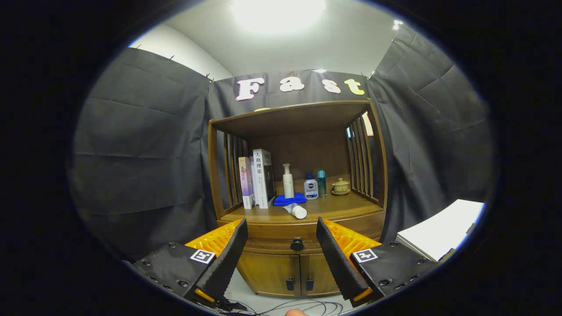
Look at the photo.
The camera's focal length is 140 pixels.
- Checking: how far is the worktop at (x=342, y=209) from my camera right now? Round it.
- Roughly 44 cm from the viewpoint.
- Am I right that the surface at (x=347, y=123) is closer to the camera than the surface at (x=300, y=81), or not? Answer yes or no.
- yes
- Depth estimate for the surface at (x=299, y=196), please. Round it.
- 62 cm from the camera.
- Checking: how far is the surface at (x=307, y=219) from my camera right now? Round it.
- I'd say 40 cm.
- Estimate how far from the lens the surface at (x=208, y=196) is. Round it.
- The depth is 91 cm.
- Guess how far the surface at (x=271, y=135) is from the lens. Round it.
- About 73 cm from the camera.
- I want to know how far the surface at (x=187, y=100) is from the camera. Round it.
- Estimated at 91 cm.
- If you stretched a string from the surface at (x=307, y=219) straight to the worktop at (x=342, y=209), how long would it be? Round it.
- My estimate is 14 cm.
